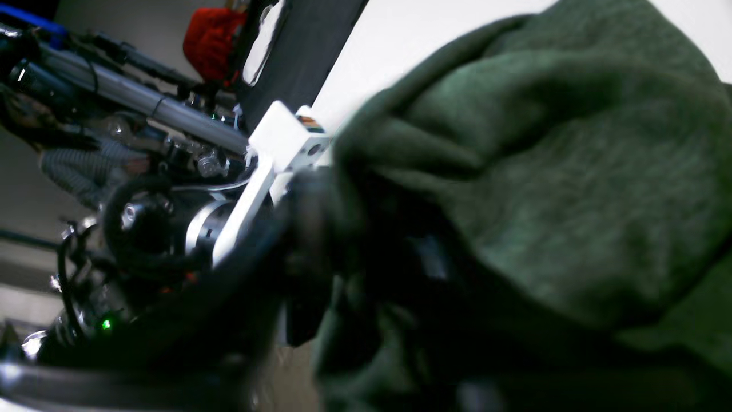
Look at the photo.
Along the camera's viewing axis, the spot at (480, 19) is 23.6 centimeters out.
